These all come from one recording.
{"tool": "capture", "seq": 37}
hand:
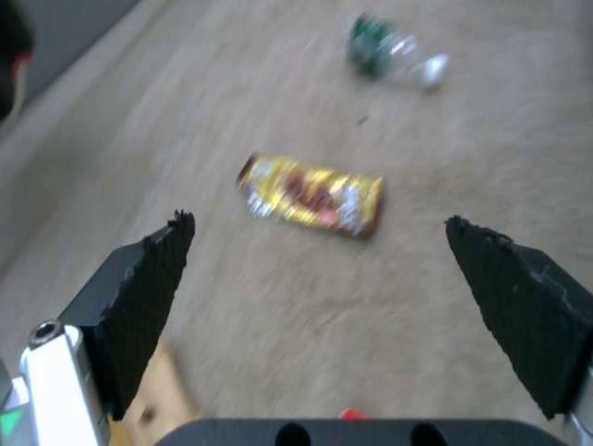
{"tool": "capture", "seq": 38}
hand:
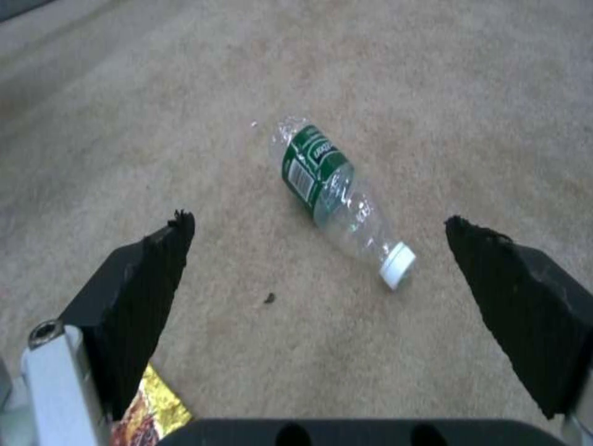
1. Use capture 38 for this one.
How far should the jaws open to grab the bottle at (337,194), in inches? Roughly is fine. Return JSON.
{"value_in": 2}
